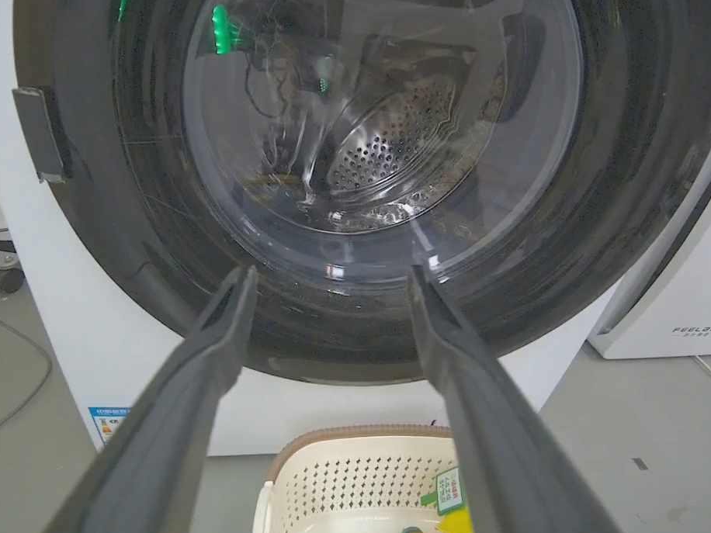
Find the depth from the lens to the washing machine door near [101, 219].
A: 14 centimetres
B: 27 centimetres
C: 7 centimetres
B: 27 centimetres
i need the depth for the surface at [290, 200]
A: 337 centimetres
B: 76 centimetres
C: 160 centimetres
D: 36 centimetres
D: 36 centimetres
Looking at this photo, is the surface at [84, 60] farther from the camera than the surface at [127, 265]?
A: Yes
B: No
B: No
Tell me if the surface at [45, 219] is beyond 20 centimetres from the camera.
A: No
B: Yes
B: Yes
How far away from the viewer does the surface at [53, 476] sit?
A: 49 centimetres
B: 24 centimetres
A: 49 centimetres
